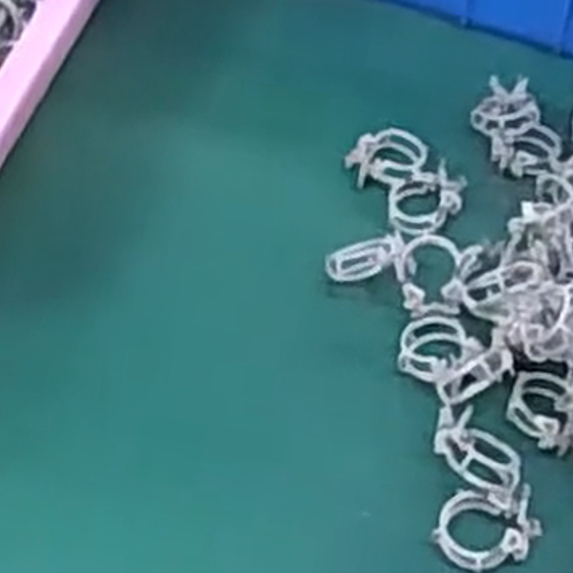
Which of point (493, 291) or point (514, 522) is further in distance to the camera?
point (493, 291)

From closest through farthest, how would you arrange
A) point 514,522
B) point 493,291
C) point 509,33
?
point 514,522
point 493,291
point 509,33

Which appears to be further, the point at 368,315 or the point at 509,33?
the point at 509,33

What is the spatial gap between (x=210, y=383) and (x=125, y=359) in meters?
0.033

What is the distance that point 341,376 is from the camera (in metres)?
0.436

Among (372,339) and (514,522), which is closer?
(514,522)

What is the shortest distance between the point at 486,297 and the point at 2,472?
181 millimetres

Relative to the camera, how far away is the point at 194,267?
0.464 metres

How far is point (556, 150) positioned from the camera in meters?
0.497

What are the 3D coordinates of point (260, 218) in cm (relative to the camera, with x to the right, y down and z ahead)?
(-1.0, -2.7, 47.8)

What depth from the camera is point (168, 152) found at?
0.493 meters

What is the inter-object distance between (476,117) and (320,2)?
4.15 inches

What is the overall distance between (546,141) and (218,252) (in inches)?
5.87

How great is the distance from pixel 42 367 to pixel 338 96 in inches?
7.00

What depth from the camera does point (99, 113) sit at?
1.644ft

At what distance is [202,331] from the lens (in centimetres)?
44.9

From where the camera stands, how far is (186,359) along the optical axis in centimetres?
44.1

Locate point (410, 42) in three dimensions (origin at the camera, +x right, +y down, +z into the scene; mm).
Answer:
(58, -113, 540)

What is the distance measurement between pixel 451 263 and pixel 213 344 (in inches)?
3.71

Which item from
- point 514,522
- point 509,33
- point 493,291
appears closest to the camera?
point 514,522

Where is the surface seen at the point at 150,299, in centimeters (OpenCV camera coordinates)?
(-5.2, 0.5, 45.5)

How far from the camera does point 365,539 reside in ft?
1.301

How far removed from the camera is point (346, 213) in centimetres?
47.8
